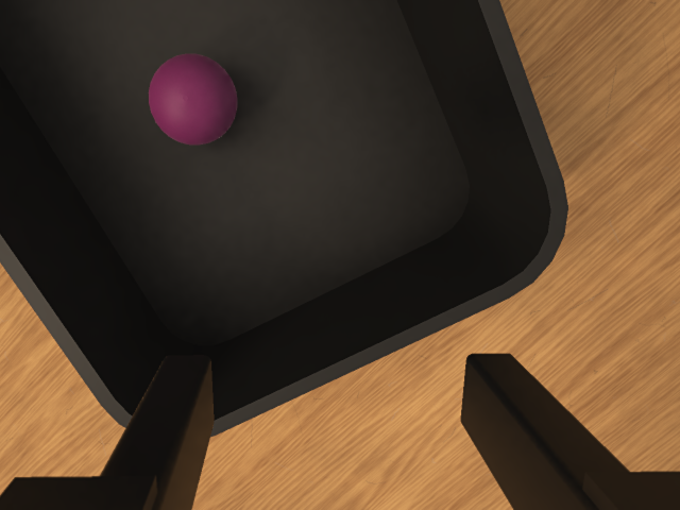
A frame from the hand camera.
[INFO] claw tip to the ball at <192, 99> distance: 14.8 cm
[INFO] Tool tip up/down in camera frame to the bin at <255, 228>: Up
[INFO] gripper-frame up/down to the surface at <635, 0>: 13.5 cm up
[INFO] TCP to the surface at <635, 0> along tool axis: 15.8 cm
[INFO] jaw tips to the bin at <255, 228> forward along the approach axis: 15.4 cm
